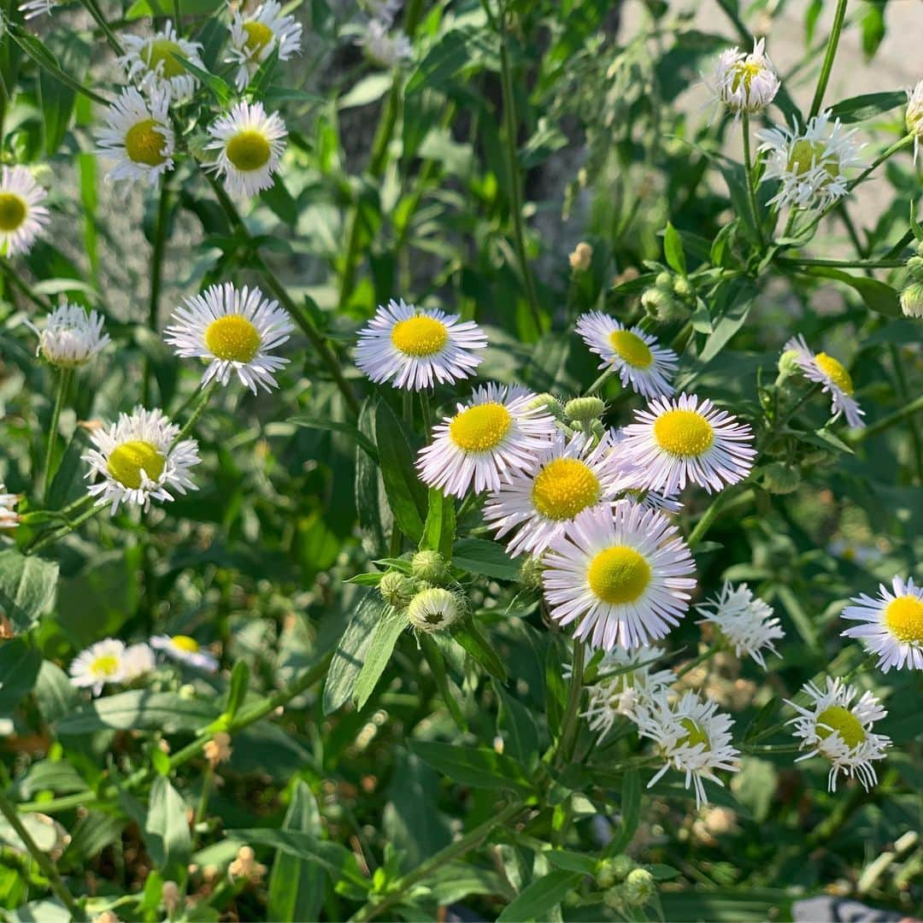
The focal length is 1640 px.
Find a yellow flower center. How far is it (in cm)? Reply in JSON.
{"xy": [564, 489], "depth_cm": 23.1}
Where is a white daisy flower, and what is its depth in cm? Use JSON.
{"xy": [620, 576], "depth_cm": 22.6}
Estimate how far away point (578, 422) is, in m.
0.246
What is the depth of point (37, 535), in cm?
29.8
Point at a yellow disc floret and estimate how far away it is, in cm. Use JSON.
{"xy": [619, 574], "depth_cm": 22.6}
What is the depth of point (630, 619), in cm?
23.0
